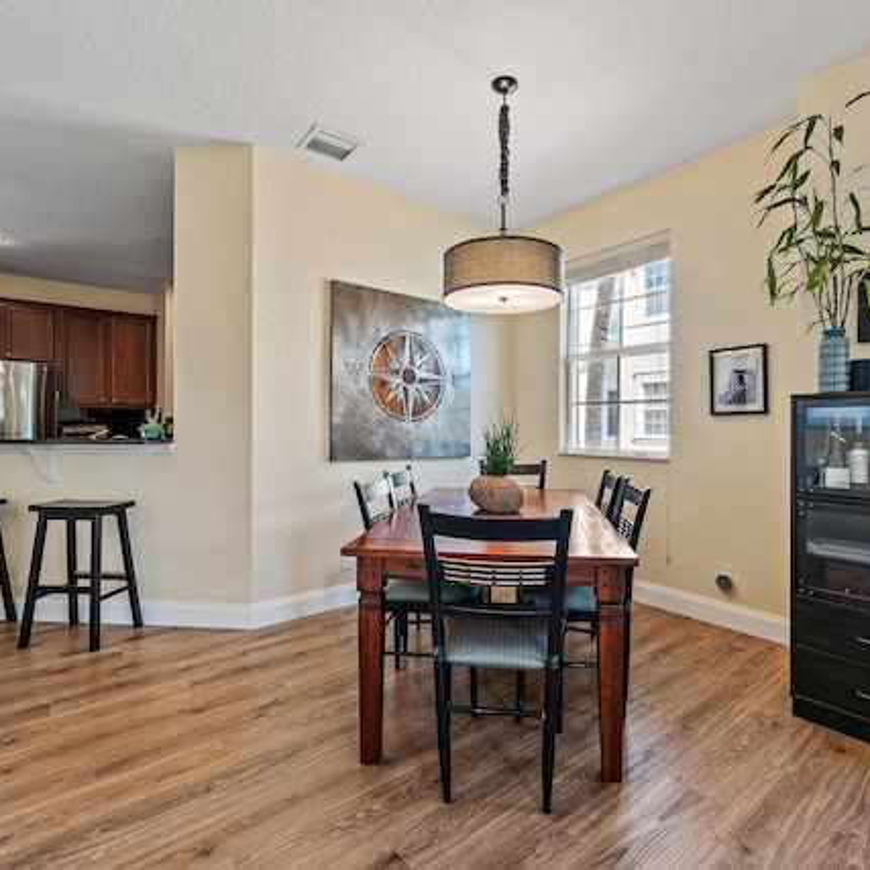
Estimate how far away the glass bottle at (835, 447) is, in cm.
214.6
